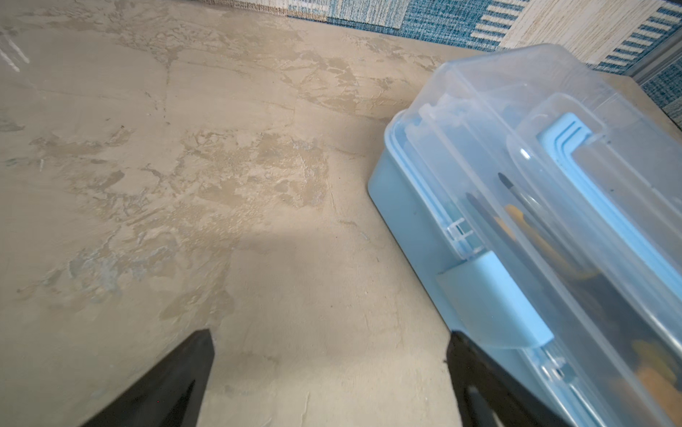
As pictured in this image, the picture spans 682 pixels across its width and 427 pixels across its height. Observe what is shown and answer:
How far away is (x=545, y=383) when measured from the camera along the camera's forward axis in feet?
0.456

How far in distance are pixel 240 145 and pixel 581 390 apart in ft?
0.946

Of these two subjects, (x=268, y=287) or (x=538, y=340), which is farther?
(x=268, y=287)

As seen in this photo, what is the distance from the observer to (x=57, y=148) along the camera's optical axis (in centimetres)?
19.5

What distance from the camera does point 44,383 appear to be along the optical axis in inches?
5.39

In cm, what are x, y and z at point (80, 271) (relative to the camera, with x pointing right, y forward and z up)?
(-18.5, 16.4, -3.8)

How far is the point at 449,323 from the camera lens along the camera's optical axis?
0.206m

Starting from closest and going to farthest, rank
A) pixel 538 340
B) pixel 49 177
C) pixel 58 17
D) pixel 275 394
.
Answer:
1. pixel 538 340
2. pixel 275 394
3. pixel 49 177
4. pixel 58 17

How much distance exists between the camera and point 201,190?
20.9 cm

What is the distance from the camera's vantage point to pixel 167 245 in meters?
0.185

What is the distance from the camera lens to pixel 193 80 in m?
0.261

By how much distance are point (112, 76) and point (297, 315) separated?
0.298m

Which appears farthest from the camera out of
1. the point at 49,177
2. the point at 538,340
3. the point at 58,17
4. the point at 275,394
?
the point at 58,17

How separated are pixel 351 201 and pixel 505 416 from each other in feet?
0.614

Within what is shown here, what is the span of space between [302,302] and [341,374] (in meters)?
0.054

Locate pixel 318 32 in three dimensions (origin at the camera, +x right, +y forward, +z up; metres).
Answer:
(-0.034, 0.354, 0.252)

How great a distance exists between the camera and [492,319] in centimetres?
14.9

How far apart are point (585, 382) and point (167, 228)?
0.277 metres

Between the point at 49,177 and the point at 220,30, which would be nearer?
the point at 49,177

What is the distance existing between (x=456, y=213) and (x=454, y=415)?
139mm

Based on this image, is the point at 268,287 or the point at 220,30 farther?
the point at 220,30

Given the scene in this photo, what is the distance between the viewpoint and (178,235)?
0.190 m

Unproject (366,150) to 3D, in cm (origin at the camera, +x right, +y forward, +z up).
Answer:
(2.7, 27.5, 6.6)
